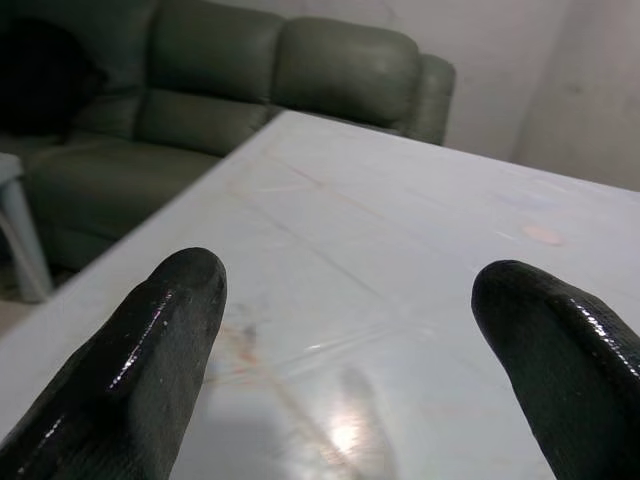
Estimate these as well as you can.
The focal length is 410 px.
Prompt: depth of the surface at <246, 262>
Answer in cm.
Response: Approximately 31.2 cm

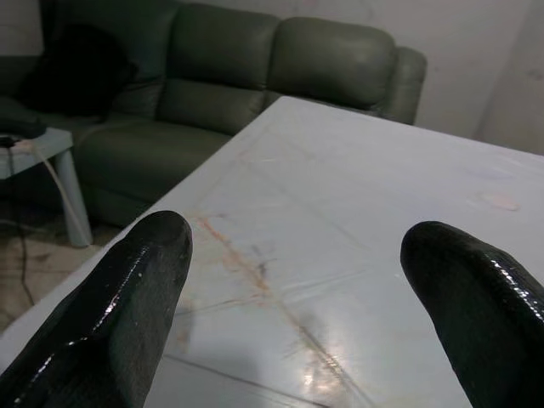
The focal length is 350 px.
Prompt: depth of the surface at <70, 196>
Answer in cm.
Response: Approximately 110.4 cm

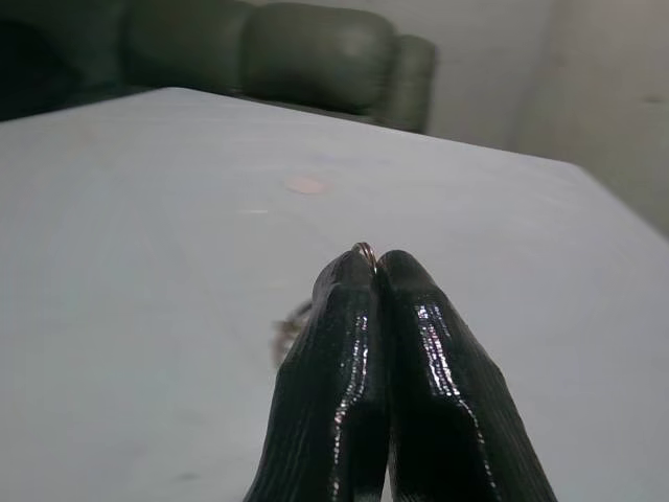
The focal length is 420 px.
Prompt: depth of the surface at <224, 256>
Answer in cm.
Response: Approximately 29.0 cm

